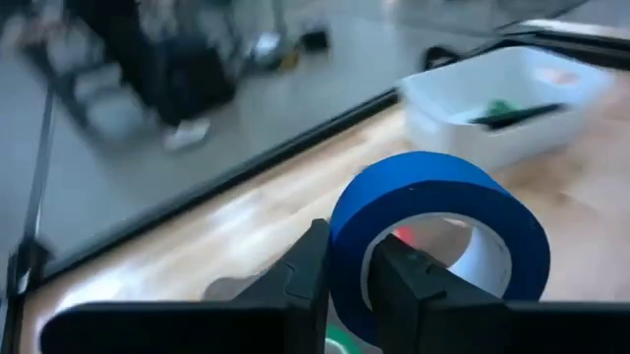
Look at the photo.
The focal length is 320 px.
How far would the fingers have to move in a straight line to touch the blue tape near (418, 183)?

The blue tape near (418, 183) is 1.4 inches away.

